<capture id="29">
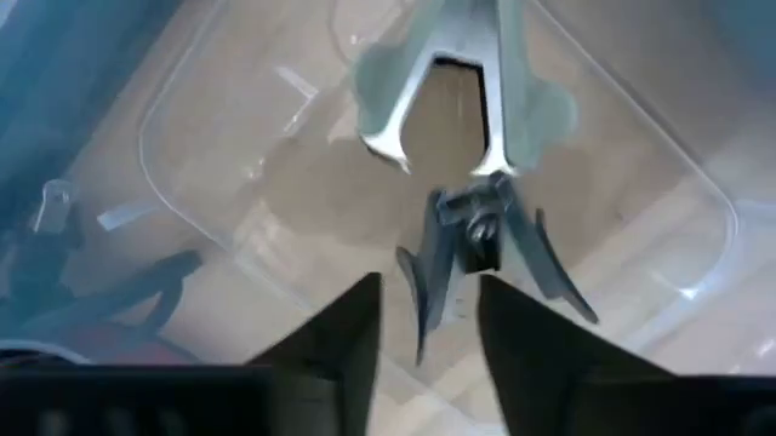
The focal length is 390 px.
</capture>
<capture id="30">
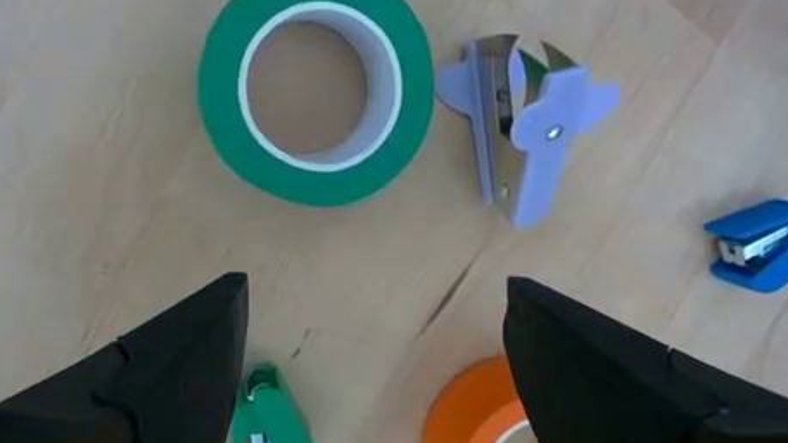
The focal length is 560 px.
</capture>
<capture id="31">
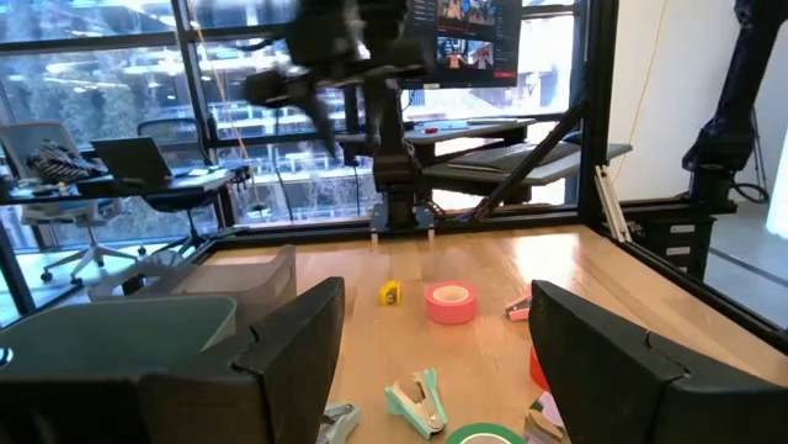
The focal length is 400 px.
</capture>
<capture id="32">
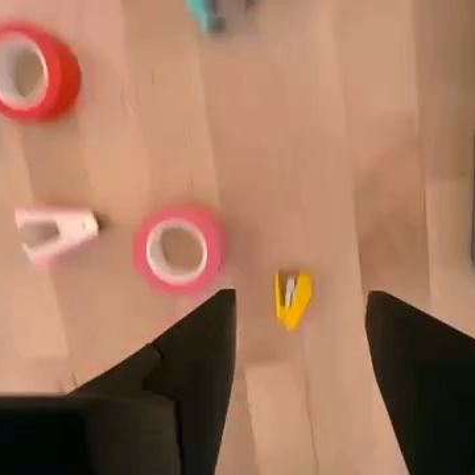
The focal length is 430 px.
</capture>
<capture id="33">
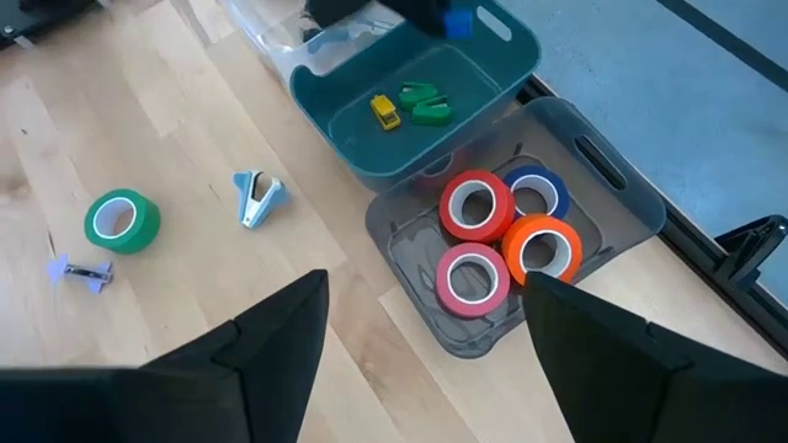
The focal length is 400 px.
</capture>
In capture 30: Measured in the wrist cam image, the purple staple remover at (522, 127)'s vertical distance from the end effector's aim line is 0.025 m up.
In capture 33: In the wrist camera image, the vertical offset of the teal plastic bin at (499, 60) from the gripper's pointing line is 0.064 m up.
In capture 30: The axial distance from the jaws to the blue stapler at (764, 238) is 0.085 m.
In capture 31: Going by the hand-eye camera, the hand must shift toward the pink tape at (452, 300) down.
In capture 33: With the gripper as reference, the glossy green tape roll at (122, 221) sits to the left.
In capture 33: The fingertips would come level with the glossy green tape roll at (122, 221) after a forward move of 0.274 m.
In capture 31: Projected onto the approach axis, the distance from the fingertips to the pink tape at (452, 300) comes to 0.331 m.
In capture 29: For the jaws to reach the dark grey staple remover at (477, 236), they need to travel 0.016 m to the right, 0.010 m up and 0.014 m forward.
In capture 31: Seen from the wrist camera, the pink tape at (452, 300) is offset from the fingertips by 0.055 m to the right.
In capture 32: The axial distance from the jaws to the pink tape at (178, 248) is 0.198 m.
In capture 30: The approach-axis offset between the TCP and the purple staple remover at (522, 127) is 0.042 m.
